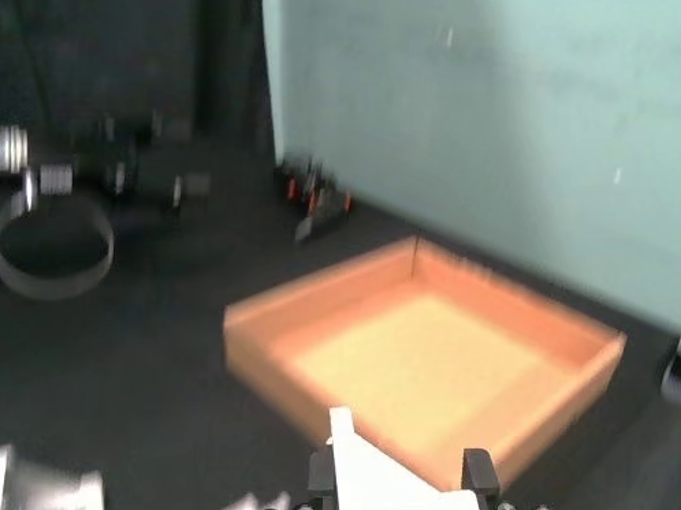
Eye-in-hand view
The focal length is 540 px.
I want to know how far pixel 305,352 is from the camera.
407 millimeters.
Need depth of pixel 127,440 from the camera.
322 millimeters.
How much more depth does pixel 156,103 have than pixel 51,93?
143 millimeters.
